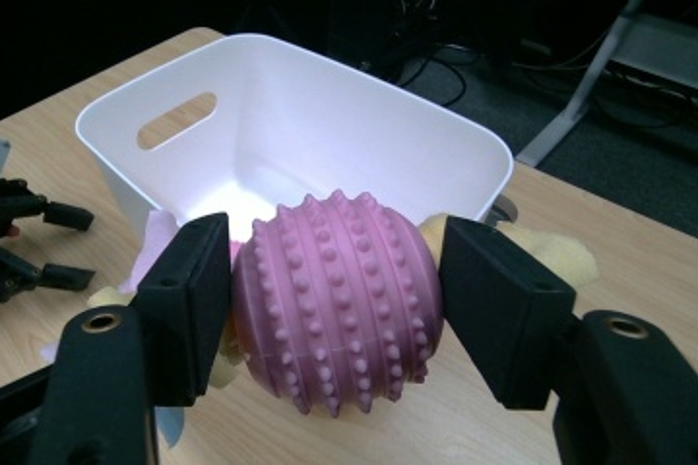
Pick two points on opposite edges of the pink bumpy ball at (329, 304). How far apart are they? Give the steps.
Real span ~ 4.7 cm
Endpoints: (236, 316), (438, 291)
Span in the image = sqrt((438 - 236)**2 + (316 - 291)**2) = 204 px
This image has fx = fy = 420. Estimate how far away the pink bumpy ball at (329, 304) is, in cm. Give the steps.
Distance = focal length * real span / span in the image = 420 * 4.7 / 204 = 9.7 cm
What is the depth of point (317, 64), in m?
0.340
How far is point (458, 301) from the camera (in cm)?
9.3
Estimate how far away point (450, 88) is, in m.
1.731
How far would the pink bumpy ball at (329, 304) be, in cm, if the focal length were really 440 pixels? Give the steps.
Distance = focal length * real span / span in the image = 440 * 4.7 / 204 = 10.1 cm
